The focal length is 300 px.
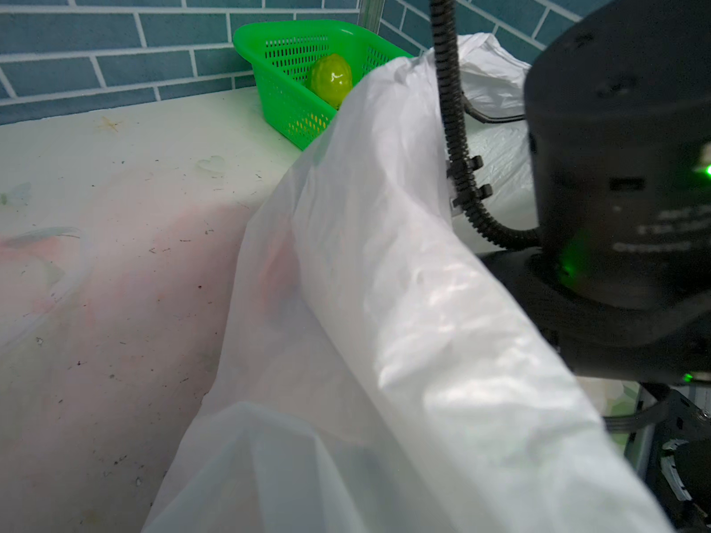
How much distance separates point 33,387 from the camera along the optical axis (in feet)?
0.726

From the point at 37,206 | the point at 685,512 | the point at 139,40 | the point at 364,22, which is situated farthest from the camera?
the point at 364,22

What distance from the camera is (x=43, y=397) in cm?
21.9

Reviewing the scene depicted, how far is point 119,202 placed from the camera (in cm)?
33.3

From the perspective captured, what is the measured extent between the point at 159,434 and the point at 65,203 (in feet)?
0.817

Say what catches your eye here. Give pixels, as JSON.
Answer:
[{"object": "green perforated basket", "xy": [274, 60]}]

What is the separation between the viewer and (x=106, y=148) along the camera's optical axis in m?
0.376

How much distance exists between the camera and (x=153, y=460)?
210 millimetres

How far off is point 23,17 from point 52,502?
461mm

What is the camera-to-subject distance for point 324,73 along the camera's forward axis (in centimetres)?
48.2

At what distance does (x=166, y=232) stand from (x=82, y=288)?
8.3 centimetres

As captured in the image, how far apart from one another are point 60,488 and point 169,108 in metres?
0.430

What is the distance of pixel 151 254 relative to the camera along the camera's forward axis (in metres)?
0.305

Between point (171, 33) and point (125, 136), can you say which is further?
point (171, 33)

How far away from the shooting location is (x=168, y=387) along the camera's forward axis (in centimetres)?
23.9

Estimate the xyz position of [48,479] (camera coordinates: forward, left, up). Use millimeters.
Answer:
(193, 201, -130)

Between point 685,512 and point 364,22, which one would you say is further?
point 364,22

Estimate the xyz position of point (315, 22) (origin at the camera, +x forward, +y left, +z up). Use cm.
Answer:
(50.1, 6.1, 35.6)
